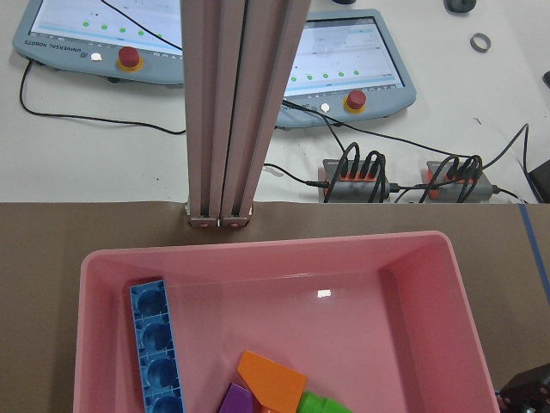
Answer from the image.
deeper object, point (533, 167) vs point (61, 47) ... point (533, 167)
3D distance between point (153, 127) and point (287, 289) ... 13 inches
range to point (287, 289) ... 17 inches
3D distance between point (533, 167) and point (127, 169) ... 27 inches
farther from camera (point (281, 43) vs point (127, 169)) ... point (127, 169)
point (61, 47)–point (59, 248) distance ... 14 inches
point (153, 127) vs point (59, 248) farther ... point (153, 127)
